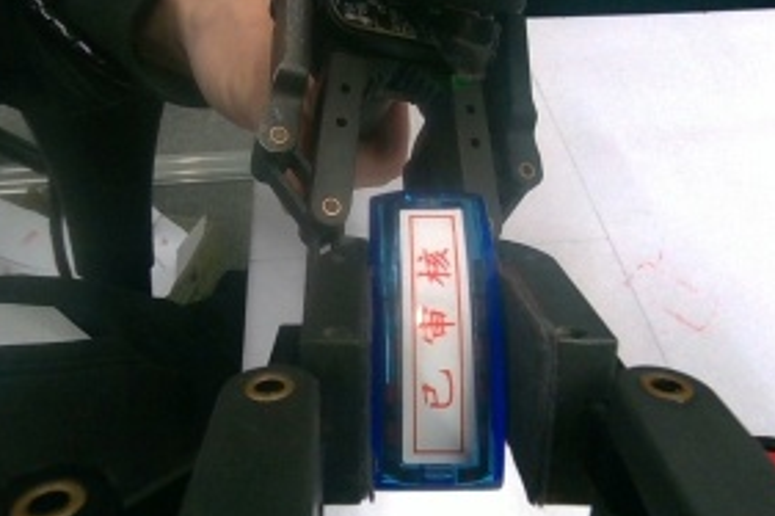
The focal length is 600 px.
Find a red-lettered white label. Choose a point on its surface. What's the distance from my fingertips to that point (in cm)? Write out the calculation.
Where the fingertips would meet: at (423, 304), depth ≈ 11.2 cm
Red-lettered white label: at (439, 442), depth ≈ 9.1 cm
Forward = object depth − fingertip depth = 9.1 − 11.2 = -2.1 cm
Right of the fingertips ≈ 0.1 cm
Down from the fingertips ≈ 1.9 cm
Straight-line distance = √(forward² + right² + down²) = √((-2.1)² + 0.1² + 1.9²) = 2.8 cm
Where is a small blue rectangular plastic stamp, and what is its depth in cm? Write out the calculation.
Position in the image: (431, 244)
Edges: (435, 193), (439, 486)
Size in the image = √((439 − 435)² + (486 − 193)²) = 293 px
Physical size ≈ 5.0 cm
Depth = focal length × physical size / size in the image = 600 × 5.0 / 293 = 10.2 cm
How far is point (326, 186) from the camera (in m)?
0.149
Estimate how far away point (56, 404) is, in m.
0.262
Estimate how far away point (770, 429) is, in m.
0.260
